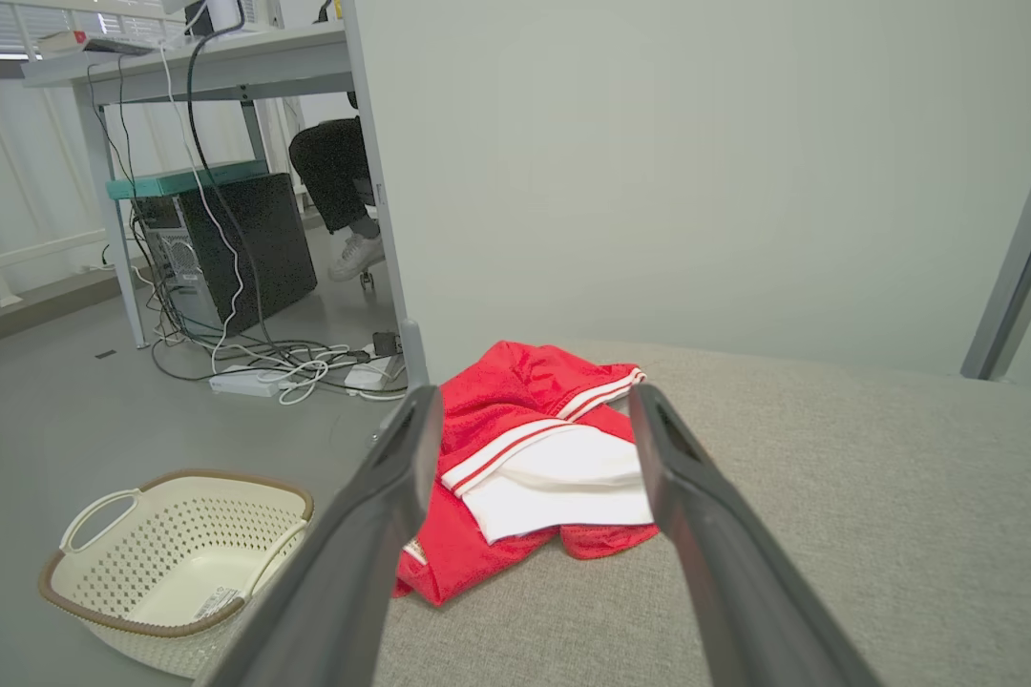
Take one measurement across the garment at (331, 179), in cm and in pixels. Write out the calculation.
Real size: about 35.2 cm
Edges: (322, 122), (340, 228)
Size in pixels = sqrt((340 - 322)^2 + (228 - 122)^2) = 108 px
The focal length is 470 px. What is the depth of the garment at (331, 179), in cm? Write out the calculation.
Depth = focal length * real size / size in pixels = 470 * 35.2 / 108 = 153.2 cm
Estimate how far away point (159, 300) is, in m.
1.50
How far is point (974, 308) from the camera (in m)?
0.65
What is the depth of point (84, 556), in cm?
57.7
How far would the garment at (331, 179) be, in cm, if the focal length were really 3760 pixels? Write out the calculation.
Depth = focal length * real size / size in pixels = 3760 * 35.2 / 108 = 1225.5 cm
